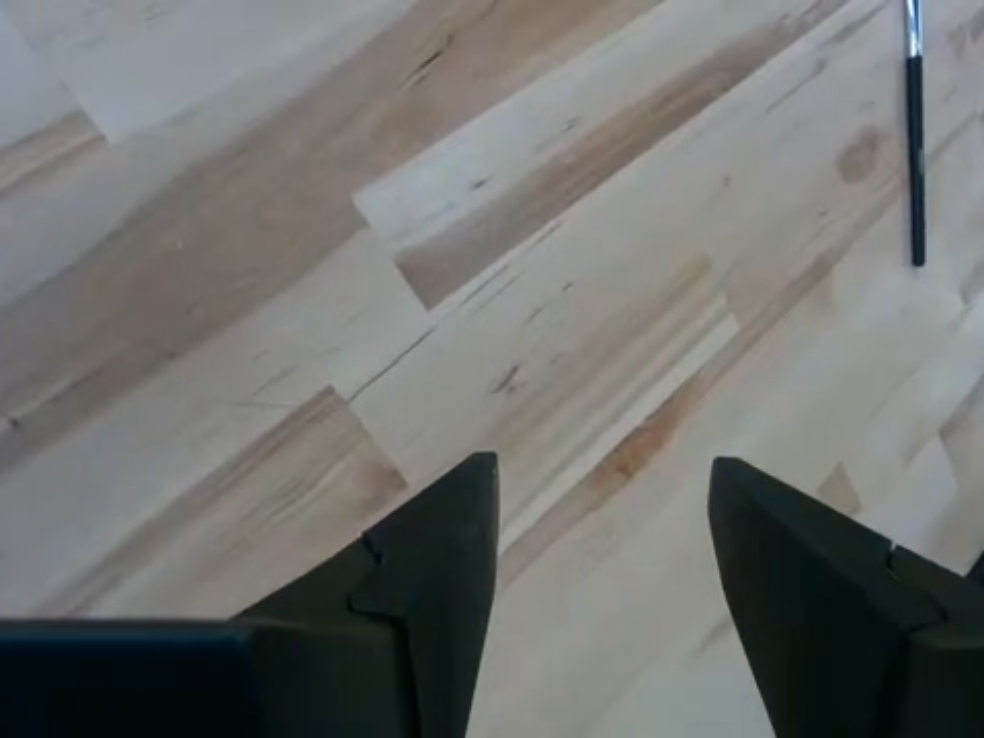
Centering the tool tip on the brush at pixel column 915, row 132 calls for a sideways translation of 18.0 cm to the right.
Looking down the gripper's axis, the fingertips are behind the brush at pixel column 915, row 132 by 26.3 cm.
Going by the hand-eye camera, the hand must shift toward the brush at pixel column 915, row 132 up.
